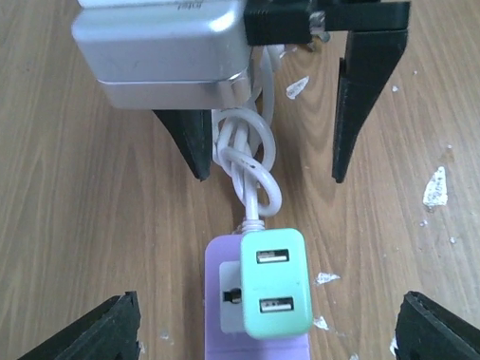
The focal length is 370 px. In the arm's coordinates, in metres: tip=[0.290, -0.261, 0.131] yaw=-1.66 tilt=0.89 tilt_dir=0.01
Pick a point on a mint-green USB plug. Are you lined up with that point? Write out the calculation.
Mint-green USB plug: at (276, 292)
Going straight down, the gripper lands at: (281, 329)
Gap right in the picture ~ -0.001 m
Gap up in the picture ~ 0.013 m
Picture right, in the arm's axes = (cos(yaw), sin(yaw)) = (cos(-1.66), sin(-1.66)) = (-0.089, -0.996)
Picture up, in the arm's axes = (-sin(yaw), cos(yaw)) = (0.996, -0.089)
Move = gap right * picture right + gap up * picture up = -0.001 * (-0.089, -0.996) + 0.013 * (0.996, -0.089) = (0.013, 0.000) m
Goal = tip + move = (0.290, -0.261) + (0.013, 0.000) = (0.303, -0.261) m
Distance to move = sqrt(0.013**2 + 0.000**2) = 0.013 m
Lined up (within 0.02 m)? 0.013 < 0.02, so yes
